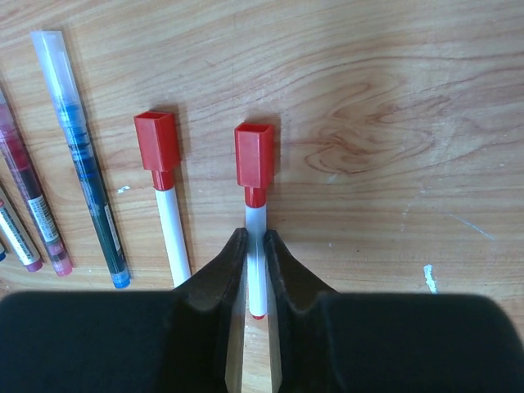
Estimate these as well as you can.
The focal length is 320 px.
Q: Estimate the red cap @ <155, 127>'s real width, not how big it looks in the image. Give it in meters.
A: About 0.016 m
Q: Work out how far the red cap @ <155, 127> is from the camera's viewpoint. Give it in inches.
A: About 5.0 in
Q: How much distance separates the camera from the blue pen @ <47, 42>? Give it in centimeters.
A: About 13.1 cm
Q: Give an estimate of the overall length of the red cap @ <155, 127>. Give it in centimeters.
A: About 3.5 cm
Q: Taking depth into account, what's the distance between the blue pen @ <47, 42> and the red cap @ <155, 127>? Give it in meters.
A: About 0.059 m
